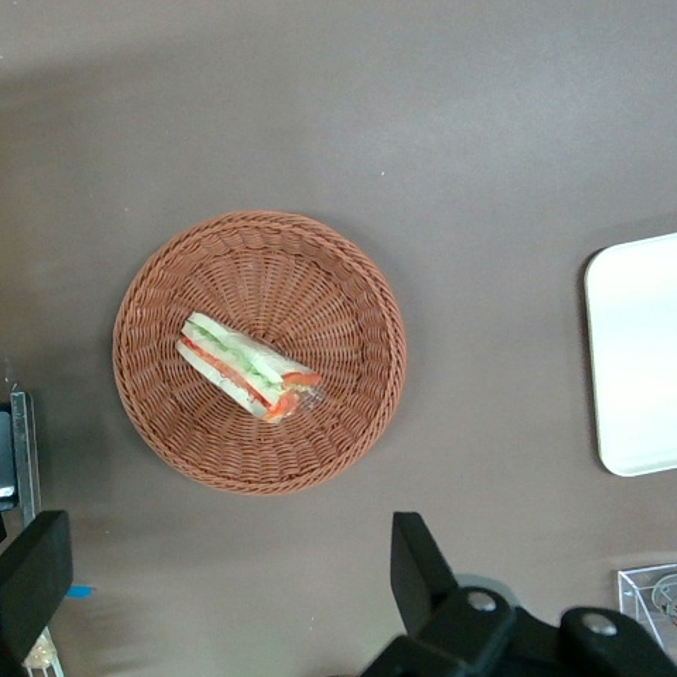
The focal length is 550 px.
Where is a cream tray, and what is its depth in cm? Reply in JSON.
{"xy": [659, 354], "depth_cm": 59.0}
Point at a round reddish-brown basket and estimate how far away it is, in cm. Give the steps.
Pixel: (344, 282)
Opposite edges: (112, 353), (406, 353)
Size in pixels = 406 - 112 = 294 px
True size ~ 29.3 cm
Depth = focal length * true size / size in pixels = 550 * 29.3 / 294 = 54.8 cm
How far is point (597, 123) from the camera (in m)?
0.541
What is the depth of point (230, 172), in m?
0.557
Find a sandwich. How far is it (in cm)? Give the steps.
Pixel: (244, 371)
Opposite edges: (230, 397), (258, 343)
Size in pixels = sqrt((258 - 230)**2 + (397 - 343)**2) = 61 px
True size ~ 5.7 cm
Depth = focal length * true size / size in pixels = 550 * 5.7 / 61 = 51.4 cm
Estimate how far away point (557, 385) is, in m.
0.604
